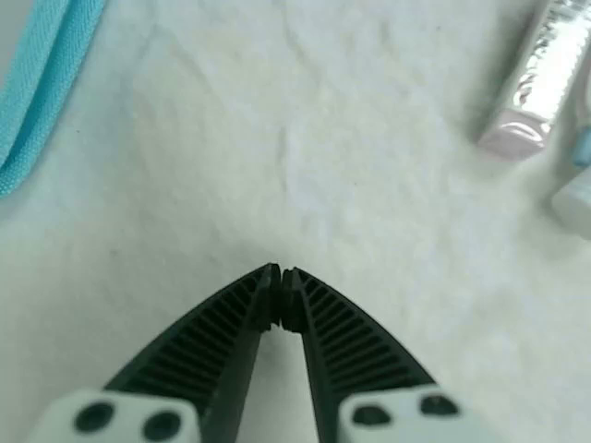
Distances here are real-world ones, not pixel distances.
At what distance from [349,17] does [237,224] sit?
0.088 m

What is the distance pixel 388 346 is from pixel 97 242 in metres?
0.122

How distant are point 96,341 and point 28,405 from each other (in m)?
0.038

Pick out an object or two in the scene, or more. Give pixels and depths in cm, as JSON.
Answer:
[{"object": "silvery tube", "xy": [545, 77], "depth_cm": 14.1}]

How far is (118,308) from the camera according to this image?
16.3 centimetres

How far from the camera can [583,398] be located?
0.455ft

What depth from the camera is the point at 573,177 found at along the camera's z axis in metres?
0.148

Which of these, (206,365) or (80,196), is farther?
(80,196)

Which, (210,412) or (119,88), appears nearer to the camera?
(210,412)

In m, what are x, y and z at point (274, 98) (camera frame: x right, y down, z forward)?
(-0.006, -0.046, 0.163)

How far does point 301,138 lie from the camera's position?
16.0 centimetres

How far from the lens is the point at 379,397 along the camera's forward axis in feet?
0.259

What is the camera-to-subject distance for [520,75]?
143 millimetres

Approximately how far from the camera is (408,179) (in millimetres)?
154

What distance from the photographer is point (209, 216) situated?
0.162m

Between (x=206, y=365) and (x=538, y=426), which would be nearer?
(x=206, y=365)

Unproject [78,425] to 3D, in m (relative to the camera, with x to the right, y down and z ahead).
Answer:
(-0.036, 0.036, 0.072)
